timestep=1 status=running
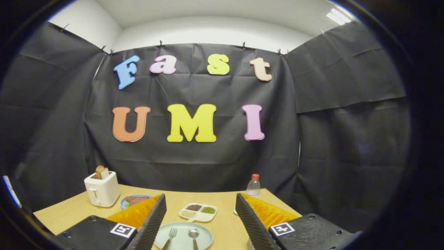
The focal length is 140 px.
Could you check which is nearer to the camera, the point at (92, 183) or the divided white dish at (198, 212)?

the point at (92, 183)

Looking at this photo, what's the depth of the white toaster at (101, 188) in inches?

approx. 14.3 inches

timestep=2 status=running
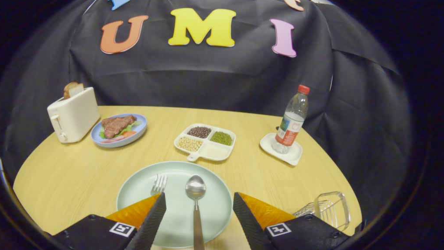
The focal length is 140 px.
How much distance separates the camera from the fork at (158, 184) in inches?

approx. 9.1 inches

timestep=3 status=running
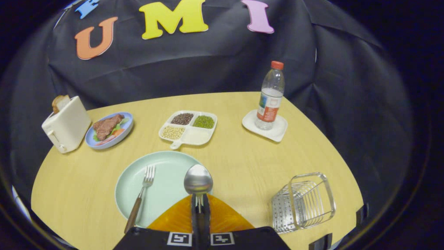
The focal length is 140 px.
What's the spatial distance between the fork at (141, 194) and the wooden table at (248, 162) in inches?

approx. 10.0 inches

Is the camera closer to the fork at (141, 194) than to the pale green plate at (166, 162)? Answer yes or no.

yes

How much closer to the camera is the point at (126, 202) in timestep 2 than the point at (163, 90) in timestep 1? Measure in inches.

32.5 inches

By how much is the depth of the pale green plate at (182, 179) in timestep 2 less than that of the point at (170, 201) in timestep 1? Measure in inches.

13.9 inches

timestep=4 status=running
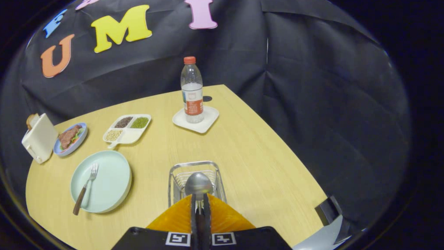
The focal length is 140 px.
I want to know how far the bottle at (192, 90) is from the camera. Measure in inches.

approx. 14.5 inches

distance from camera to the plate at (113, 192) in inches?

approx. 8.1 inches

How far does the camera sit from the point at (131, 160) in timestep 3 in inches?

approx. 11.9 inches

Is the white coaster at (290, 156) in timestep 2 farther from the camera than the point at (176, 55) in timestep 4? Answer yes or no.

no

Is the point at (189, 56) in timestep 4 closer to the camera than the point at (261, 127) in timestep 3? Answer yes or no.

no

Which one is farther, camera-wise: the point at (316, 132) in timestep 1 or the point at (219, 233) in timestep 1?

the point at (316, 132) in timestep 1

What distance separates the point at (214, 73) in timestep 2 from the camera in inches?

approx. 28.0 inches

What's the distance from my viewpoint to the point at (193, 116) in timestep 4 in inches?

approx. 16.8 inches

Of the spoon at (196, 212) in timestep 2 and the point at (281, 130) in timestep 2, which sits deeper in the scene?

the point at (281, 130) in timestep 2

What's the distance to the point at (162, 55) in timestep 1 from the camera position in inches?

approx. 41.0 inches

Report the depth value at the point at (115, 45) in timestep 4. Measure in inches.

approx. 18.6 inches

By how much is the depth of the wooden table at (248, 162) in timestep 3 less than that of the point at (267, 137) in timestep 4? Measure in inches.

2.7 inches

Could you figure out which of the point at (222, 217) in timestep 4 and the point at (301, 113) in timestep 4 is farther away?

the point at (301, 113) in timestep 4

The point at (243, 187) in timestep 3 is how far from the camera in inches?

approx. 10.4 inches

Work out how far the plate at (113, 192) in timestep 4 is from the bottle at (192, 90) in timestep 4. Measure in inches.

approx. 14.2 inches

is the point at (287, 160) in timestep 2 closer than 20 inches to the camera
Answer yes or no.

yes

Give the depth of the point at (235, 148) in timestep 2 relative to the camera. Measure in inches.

approx. 15.9 inches

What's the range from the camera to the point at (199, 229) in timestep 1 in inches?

approx. 14.3 inches

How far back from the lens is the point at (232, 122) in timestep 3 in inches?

approx. 18.3 inches

